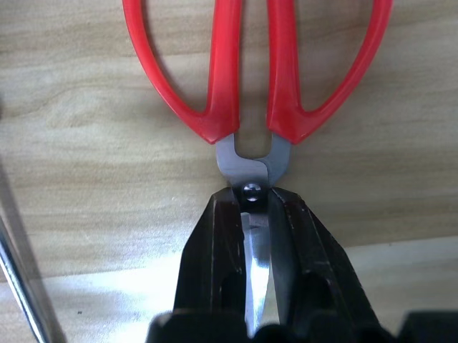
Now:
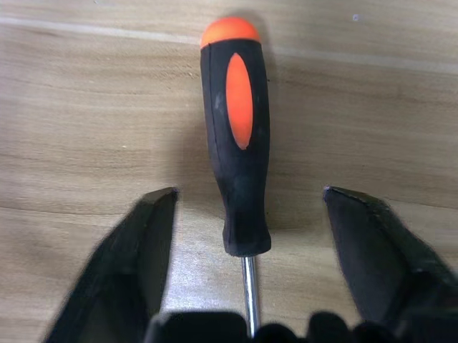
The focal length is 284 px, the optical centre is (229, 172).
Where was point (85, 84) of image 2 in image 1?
out of view
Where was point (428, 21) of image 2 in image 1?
out of view
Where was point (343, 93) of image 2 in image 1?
out of view
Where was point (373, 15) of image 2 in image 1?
out of view
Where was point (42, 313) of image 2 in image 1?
out of view
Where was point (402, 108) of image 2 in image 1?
out of view
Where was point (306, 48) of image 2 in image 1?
out of view
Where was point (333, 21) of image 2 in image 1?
out of view
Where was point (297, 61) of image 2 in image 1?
out of view
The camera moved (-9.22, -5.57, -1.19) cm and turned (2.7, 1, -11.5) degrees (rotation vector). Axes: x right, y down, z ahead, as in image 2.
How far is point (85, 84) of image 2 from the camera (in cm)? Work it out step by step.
Match in image 1: out of view, so can't triangulate
Depth by eye ≈ 12.4 cm
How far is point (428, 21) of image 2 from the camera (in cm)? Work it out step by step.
Match in image 1: out of view, so can't triangulate
Depth by eye ≈ 12.5 cm
